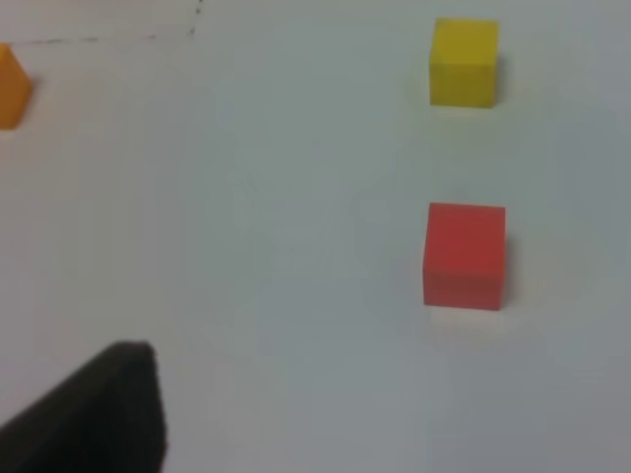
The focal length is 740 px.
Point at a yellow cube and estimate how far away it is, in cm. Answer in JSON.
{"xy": [464, 64], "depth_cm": 45.4}
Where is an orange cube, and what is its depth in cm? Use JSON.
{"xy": [11, 84], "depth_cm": 48.6}
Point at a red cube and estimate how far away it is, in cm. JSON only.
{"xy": [464, 254], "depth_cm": 37.2}
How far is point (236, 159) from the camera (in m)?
0.47
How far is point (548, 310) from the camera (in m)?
0.40
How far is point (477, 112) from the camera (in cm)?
48.2
